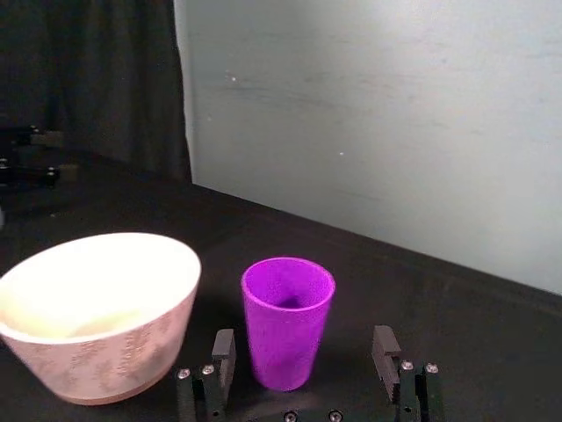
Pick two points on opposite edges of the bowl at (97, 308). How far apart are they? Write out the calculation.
Physical size ~ 13.1 cm
Edges: (100, 235), (100, 404)
Apparent size = 404 - 235 = 169 px
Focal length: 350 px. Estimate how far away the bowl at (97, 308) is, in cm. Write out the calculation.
Distance = focal length * physical size / apparent size = 350 * 13.1 / 169 = 27.1 cm
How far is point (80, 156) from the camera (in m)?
0.78
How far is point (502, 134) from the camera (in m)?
0.62
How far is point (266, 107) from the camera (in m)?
0.86
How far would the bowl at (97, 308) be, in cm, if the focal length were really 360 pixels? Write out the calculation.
Distance = focal length * physical size / apparent size = 360 * 13.1 / 169 = 27.9 cm
